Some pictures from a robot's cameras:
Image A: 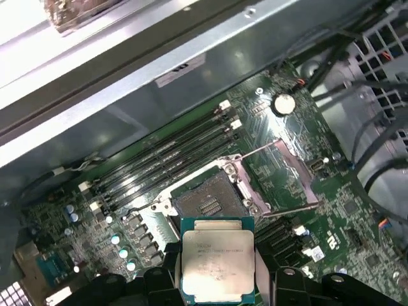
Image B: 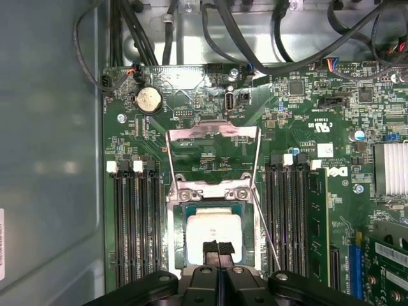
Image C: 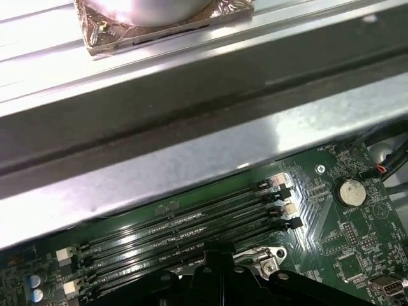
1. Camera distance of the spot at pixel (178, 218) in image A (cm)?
24.5
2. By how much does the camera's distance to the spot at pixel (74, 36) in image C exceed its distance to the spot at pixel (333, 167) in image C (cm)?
3.4
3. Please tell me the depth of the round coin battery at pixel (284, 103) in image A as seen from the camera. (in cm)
24.6
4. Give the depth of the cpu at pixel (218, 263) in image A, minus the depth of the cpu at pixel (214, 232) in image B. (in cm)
-5.6
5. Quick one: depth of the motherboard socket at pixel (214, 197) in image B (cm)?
20.5
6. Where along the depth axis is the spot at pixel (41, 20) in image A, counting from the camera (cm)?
26.2
